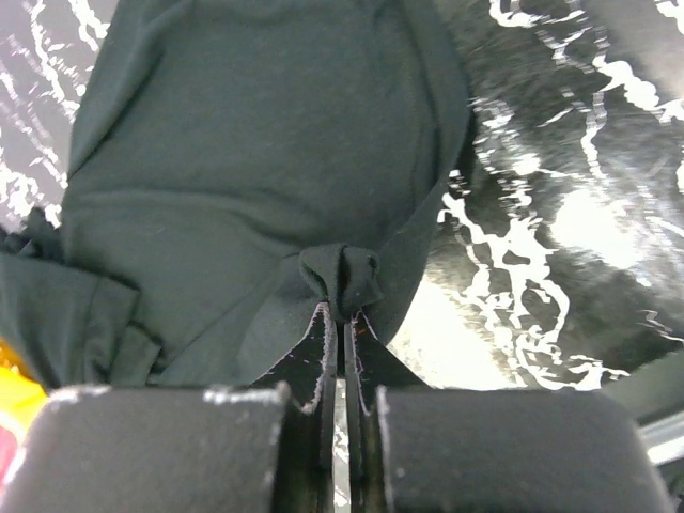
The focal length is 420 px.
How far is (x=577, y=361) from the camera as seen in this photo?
24.2cm

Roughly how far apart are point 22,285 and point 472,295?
39.4 centimetres

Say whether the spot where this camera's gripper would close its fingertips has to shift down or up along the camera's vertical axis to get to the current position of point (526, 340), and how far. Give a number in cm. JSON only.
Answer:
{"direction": "down", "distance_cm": 2.9}

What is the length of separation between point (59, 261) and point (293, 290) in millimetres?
269

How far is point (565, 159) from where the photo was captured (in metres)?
0.221

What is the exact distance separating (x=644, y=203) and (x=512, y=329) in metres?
0.098

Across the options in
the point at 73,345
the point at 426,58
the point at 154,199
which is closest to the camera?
the point at 426,58

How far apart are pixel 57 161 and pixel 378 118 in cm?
33.1

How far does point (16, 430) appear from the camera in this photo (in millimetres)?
426

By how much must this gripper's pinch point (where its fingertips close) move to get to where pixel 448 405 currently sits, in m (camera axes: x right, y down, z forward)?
(0.010, -0.008, -0.116)

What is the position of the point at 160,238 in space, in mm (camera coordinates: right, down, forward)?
(-161, -19, 362)

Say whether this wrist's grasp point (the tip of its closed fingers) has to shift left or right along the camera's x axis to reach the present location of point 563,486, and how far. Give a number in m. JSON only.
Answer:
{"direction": "right", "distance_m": 0.017}

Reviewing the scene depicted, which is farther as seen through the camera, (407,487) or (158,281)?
(158,281)

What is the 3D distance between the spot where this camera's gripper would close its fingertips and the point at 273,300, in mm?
180

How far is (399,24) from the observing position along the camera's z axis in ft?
0.787

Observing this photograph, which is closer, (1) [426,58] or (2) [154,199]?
(1) [426,58]

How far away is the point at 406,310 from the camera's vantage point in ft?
0.837

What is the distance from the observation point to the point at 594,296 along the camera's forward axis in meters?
0.231

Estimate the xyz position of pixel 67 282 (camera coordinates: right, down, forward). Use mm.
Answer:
(-260, 20, 387)

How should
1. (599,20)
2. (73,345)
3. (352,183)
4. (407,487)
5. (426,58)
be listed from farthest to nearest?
(73,345) > (352,183) > (426,58) > (599,20) > (407,487)

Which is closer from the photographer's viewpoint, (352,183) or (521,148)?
(521,148)

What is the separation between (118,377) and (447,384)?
1.008 ft

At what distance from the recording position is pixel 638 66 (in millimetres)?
199

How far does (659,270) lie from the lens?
215 mm

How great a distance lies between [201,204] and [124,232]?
0.098 metres

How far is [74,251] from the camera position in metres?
0.395

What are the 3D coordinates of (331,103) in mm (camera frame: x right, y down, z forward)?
(-9, -102, 269)
